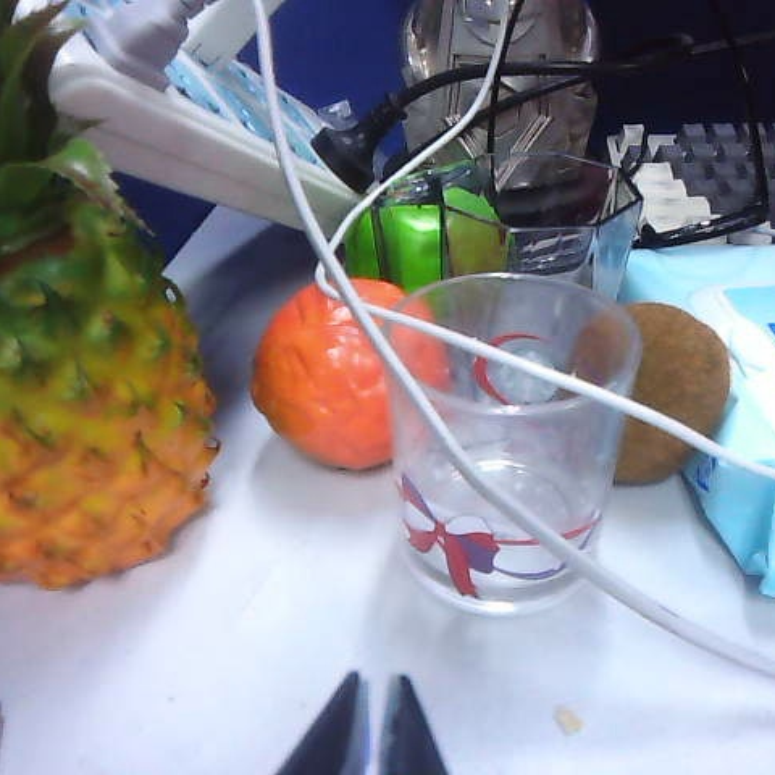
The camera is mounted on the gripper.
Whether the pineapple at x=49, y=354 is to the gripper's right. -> no
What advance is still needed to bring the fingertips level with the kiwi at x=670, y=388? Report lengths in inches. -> 6.5 in
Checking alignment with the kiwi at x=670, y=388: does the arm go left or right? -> right
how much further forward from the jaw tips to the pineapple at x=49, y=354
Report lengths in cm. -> 11.9 cm
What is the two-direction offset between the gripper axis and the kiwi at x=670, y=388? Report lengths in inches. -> right: 3.4 in, down: 1.9 in
